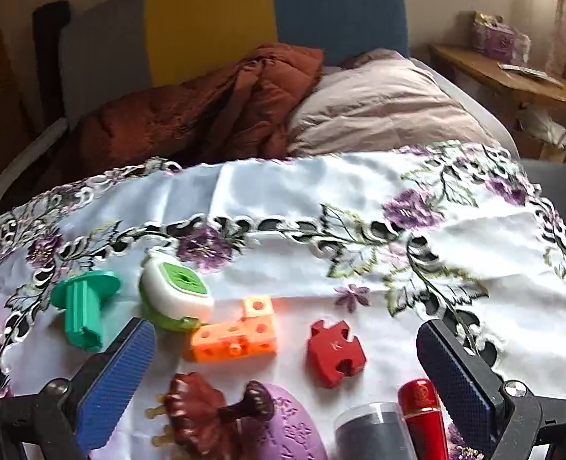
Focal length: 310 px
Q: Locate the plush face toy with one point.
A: Not in view
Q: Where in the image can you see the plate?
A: Not found
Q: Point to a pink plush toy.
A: No pink plush toy in view
Q: Please tell me whether point (x=334, y=111) or the green plunger toy is farther from the camera.
A: Point (x=334, y=111)
Q: Find a rust jacket. Give the pixel, then the depth in millimeters.
A: (x=207, y=112), 592 mm
Q: Estimate the distance from the camera to the wooden side table. Report lengths in millimeters. No need to be exact.
A: 598 mm
Q: For this image, determine the depth of point (x=125, y=58). Report lengths in millimeters. No need to be exact.
A: 749 mm
Q: I need to know if point (x=92, y=339) is closer than 100 mm to the camera. Return a boolean.
A: False
